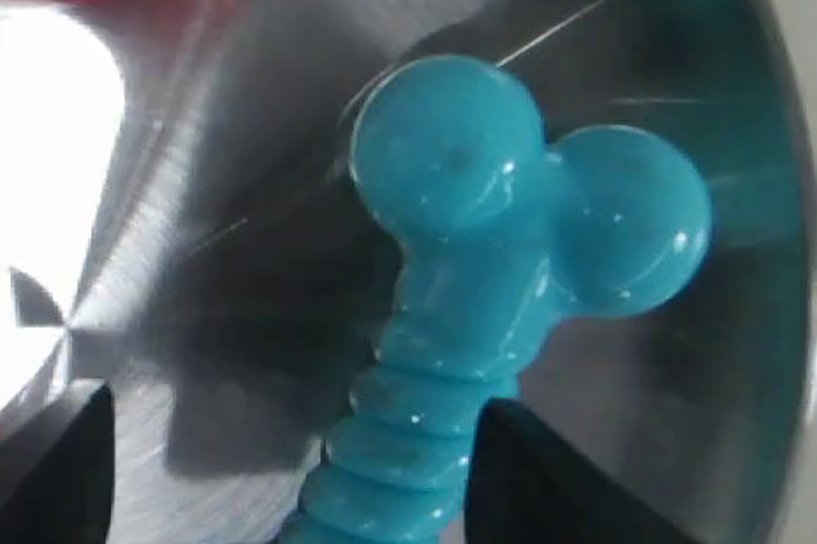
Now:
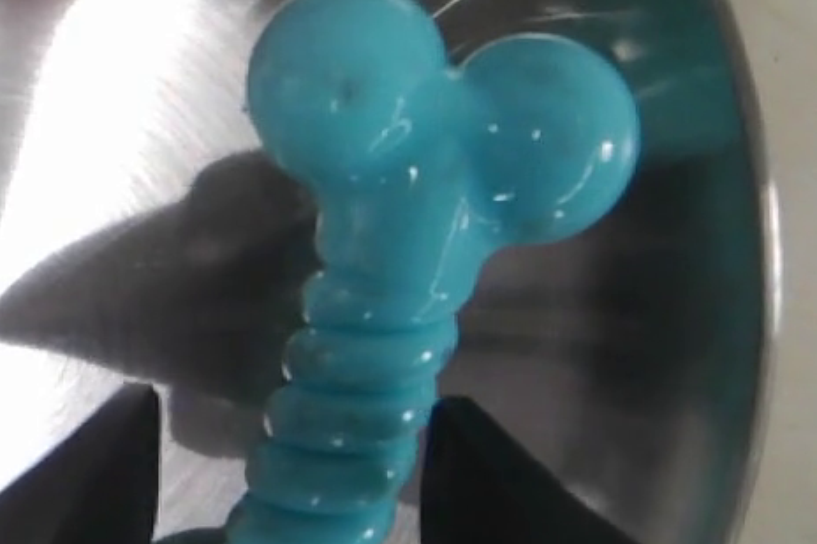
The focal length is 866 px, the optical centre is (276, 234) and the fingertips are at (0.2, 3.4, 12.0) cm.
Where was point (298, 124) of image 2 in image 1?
[399, 183]
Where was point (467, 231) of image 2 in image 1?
[543, 298]
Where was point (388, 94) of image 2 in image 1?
[487, 166]
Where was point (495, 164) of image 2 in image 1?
[577, 240]
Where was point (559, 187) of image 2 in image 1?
[632, 268]
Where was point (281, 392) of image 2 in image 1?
[347, 422]
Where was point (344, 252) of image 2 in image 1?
[423, 303]
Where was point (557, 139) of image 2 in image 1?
[636, 225]
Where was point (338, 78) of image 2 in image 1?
[445, 147]
